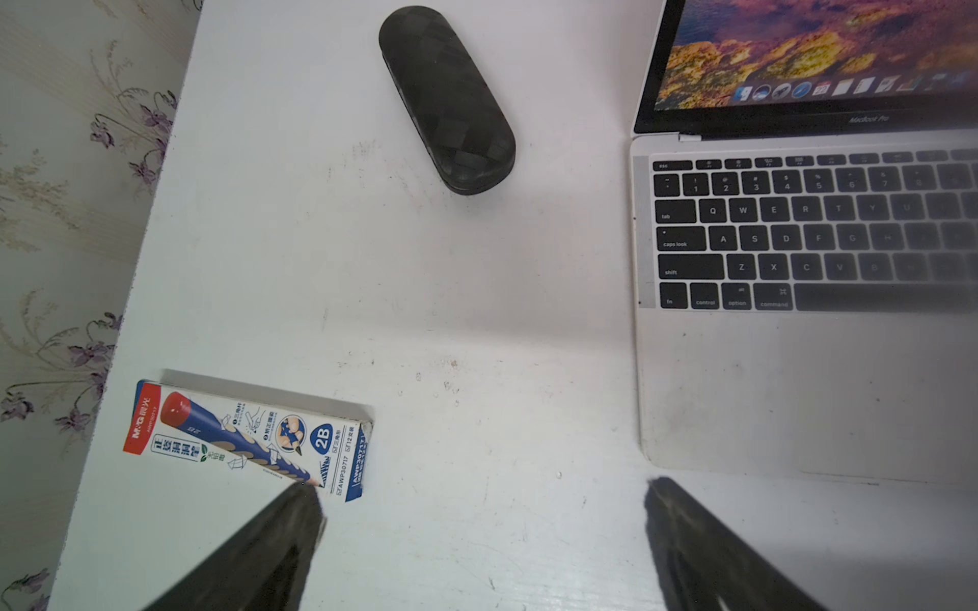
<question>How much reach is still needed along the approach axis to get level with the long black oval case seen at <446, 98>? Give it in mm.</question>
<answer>Still 223 mm.</answer>
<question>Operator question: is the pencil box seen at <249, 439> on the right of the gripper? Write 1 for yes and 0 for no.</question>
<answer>0</answer>
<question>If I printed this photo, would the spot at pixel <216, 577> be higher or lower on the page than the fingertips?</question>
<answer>In the photo, the spot at pixel <216, 577> appears lower than the fingertips.</answer>
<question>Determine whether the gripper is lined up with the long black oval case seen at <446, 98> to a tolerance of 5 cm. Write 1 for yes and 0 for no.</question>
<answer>0</answer>
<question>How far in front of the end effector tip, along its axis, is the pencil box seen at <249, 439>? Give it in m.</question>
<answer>0.112 m from the fingertips.</answer>
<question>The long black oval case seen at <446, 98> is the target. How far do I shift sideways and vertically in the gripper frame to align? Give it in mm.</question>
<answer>The gripper should go 27 mm to the left and 98 mm up.</answer>
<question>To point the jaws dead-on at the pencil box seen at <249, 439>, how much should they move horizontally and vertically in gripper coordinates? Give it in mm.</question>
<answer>The in-plane displacement from the gripper axis to the pencil box seen at <249, 439> amounts to 163 mm to the left and 101 mm down.</answer>
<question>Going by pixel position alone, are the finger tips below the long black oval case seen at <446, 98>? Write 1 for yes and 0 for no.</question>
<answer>1.</answer>
